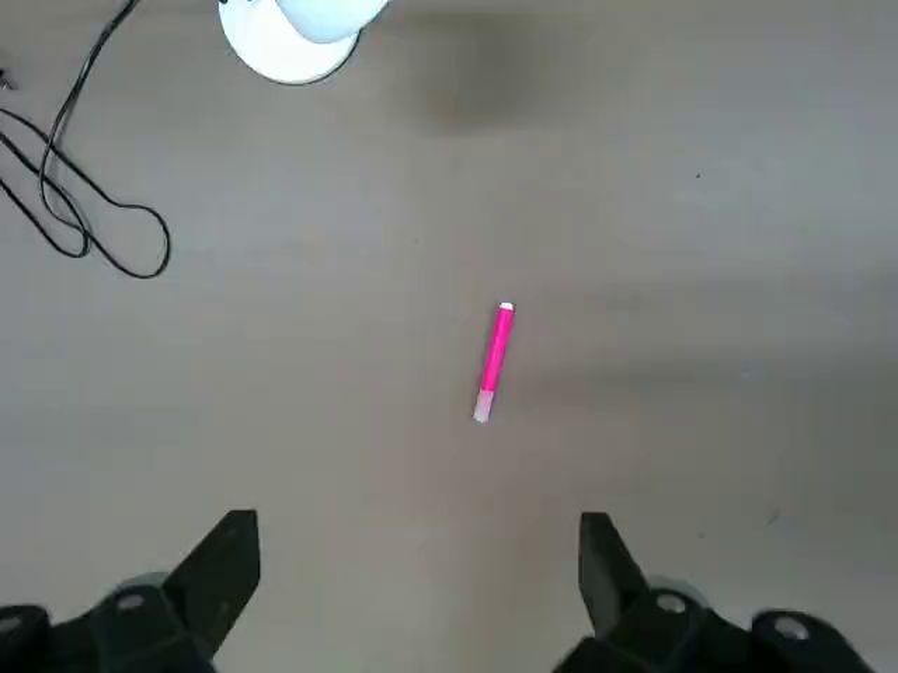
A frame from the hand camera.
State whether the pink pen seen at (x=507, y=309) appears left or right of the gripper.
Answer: Right
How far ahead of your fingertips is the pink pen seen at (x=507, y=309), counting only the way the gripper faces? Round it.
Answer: 42 centimeters
